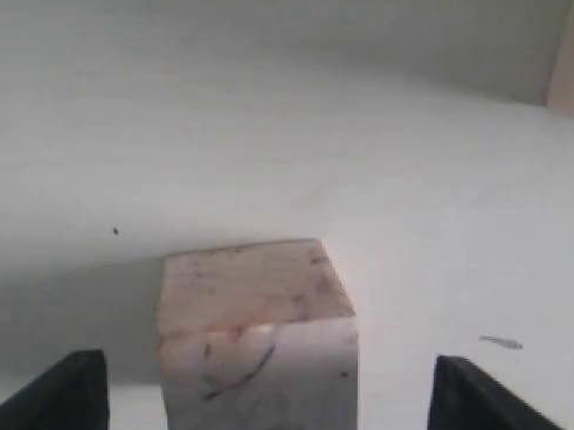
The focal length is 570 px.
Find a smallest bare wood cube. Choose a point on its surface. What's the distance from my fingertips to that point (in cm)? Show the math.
Where the fingertips would meet: at (278, 396), depth ~ 12.0 cm
Smallest bare wood cube: at (257, 330), depth ~ 10.9 cm
Forward = object depth - fingertip depth = 10.9 - 12.0 = -1.1 cm
Right of the fingertips ~ -0.4 cm
Down from the fingertips ~ -1.5 cm
Distance = sqrt(forward**2 + right**2 + down**2) = sqrt((-1.1)**2 + (-0.4)**2 + (-1.5)**2) = 1.9 cm
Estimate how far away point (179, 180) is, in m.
0.135
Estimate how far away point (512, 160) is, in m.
0.143
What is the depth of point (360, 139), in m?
0.136
